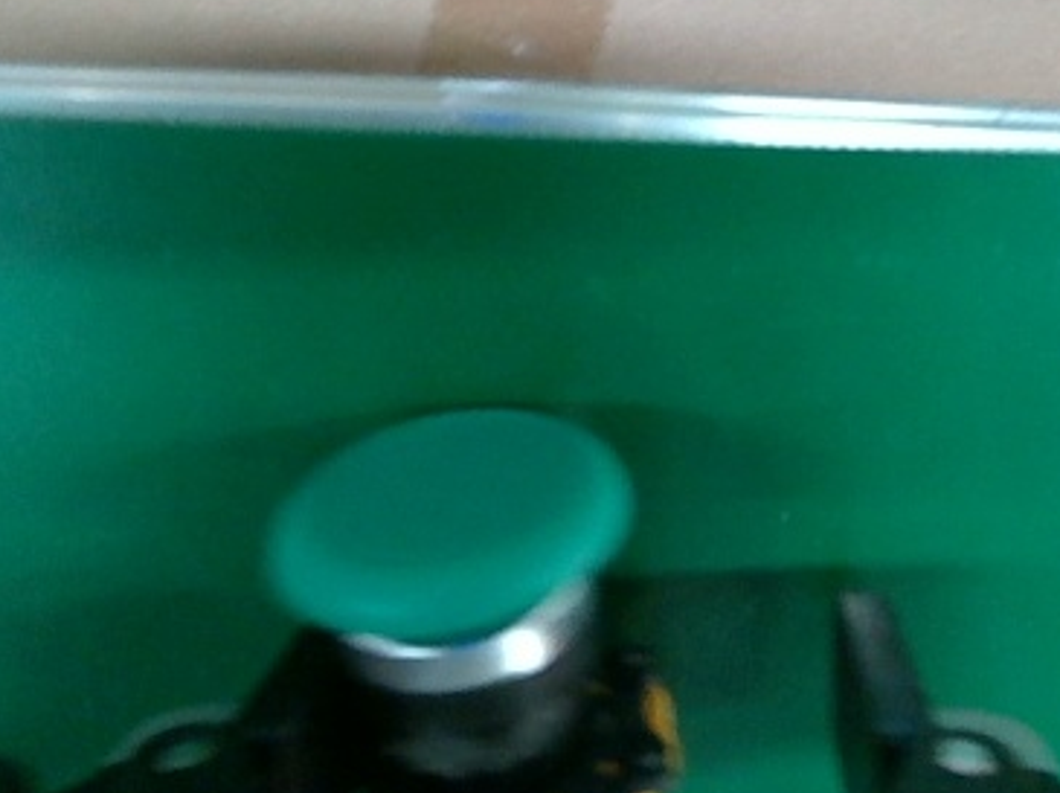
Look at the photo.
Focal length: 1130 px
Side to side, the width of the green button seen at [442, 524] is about 1.6 inches.
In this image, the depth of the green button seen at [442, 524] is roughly 4.8 inches.
